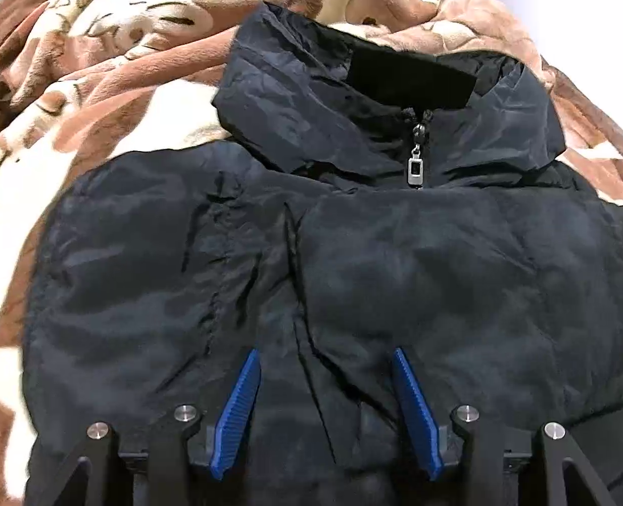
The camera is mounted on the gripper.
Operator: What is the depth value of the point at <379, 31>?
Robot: Maybe 43.8cm.
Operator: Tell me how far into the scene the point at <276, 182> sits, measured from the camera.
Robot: I'd say 15.5cm.
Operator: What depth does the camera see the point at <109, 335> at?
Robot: Approximately 11.0cm.
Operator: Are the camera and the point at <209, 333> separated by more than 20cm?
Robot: nope
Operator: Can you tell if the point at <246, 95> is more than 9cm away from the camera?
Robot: yep
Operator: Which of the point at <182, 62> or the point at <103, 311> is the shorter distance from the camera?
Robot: The point at <103, 311> is the nearer one.
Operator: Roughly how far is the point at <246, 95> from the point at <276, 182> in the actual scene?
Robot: That's roughly 10.0cm.
